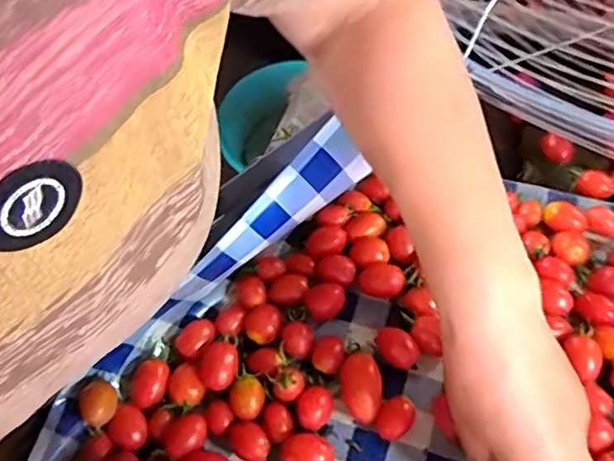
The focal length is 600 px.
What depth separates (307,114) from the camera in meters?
0.596

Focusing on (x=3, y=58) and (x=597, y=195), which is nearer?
(x=3, y=58)

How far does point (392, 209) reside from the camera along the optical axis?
1.636 feet

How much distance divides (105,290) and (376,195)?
311 mm

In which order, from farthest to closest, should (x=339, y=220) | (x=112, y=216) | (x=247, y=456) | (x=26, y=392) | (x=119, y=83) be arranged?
1. (x=339, y=220)
2. (x=247, y=456)
3. (x=26, y=392)
4. (x=112, y=216)
5. (x=119, y=83)

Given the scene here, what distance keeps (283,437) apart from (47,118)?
0.928 ft

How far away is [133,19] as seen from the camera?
0.620ft

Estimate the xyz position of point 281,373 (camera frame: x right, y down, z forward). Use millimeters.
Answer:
(-18, 97, 412)

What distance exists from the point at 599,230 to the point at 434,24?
262 millimetres

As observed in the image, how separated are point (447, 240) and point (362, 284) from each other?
14.9 centimetres

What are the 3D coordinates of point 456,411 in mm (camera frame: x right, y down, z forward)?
(86, 105, 363)

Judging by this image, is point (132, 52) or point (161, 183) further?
point (161, 183)

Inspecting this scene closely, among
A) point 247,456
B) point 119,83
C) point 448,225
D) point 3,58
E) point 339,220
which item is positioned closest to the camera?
point 3,58

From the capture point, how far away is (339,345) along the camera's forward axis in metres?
0.439

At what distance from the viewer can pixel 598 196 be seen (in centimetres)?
53.3

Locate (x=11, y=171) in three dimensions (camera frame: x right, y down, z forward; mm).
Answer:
(-97, -20, 192)

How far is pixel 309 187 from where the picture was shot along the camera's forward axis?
41.5 centimetres

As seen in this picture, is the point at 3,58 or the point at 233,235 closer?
the point at 3,58

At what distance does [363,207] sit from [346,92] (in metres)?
0.178

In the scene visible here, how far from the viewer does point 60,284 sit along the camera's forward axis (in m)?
0.223

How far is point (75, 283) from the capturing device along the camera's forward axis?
226 millimetres

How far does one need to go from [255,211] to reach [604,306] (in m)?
0.259

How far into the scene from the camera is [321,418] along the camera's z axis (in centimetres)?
41.1
